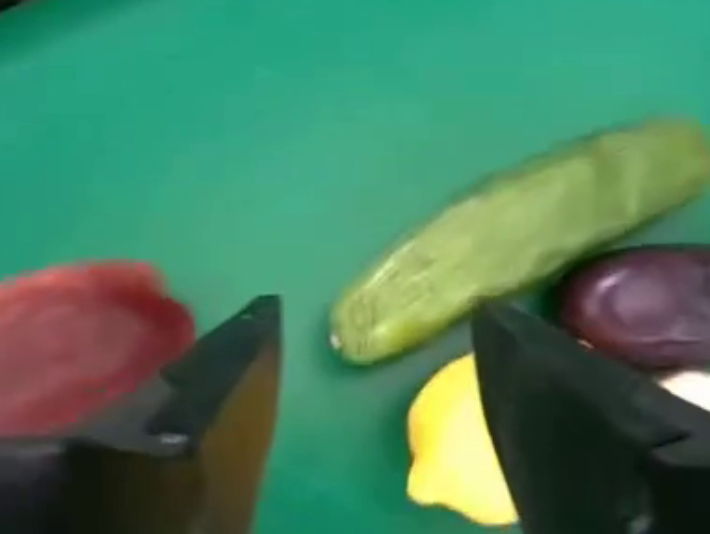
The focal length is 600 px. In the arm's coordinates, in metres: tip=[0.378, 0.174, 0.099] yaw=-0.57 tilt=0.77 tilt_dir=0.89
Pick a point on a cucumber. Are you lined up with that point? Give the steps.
Cucumber: pixel (519, 231)
Spot straight below the gripper: (317, 409)
Offset right in the image ≈ 0.063 m
Offset up in the image ≈ 0.052 m
Image right, in the arm's axes = (cos(yaw), sin(yaw)) = (cos(-0.57), sin(-0.57)) = (0.842, -0.540)
Image up, in the arm's axes = (-sin(yaw), cos(yaw)) = (0.540, 0.842)
Move = offset right × image right + offset up × image up = 0.063 × (0.842, -0.540) + 0.052 × (0.540, 0.842) = (0.081, 0.010) m
Goal = tip + move = (0.378, 0.174) + (0.081, 0.010) = (0.459, 0.184) m
Length of the move = √(0.081² + 0.010²) = 0.082 m
Lined up (within 0.02 m)? 0.082 ≥ 0.02, so no
